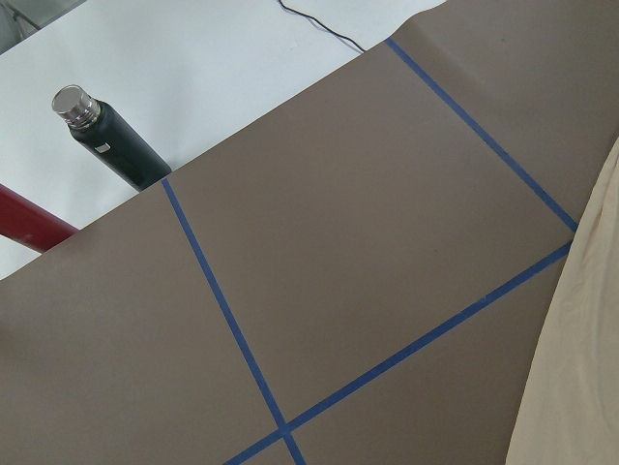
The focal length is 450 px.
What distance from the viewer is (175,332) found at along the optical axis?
0.575m

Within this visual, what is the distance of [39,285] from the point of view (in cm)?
65.1

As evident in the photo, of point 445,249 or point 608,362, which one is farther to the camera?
point 445,249

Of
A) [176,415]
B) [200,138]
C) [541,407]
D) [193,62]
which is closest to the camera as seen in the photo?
[541,407]

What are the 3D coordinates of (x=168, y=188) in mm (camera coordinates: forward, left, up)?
(667, 209, 69)

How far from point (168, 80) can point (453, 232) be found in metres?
0.655

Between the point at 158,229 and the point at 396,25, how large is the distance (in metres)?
0.562

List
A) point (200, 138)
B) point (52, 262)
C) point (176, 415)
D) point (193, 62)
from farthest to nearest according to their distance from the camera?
point (193, 62) > point (200, 138) > point (52, 262) > point (176, 415)

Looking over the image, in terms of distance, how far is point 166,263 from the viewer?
618 mm

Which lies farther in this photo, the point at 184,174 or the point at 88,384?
the point at 184,174

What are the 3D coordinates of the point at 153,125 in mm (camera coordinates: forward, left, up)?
(866, 301, 211)

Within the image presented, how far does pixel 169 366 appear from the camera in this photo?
1.833ft

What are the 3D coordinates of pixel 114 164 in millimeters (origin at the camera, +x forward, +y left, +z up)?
(672, 292, 106)

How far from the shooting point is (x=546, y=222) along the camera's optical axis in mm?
525

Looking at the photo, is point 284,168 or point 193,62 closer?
point 284,168

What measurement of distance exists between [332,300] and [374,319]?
5.6cm

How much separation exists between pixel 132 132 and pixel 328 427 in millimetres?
502

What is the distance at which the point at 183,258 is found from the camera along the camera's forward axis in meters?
0.615

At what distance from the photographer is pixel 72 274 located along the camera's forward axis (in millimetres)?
646

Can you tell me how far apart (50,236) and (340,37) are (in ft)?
2.003

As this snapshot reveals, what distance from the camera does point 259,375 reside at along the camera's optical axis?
530 millimetres

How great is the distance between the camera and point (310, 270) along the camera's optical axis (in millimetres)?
567

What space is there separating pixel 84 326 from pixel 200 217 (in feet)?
0.700
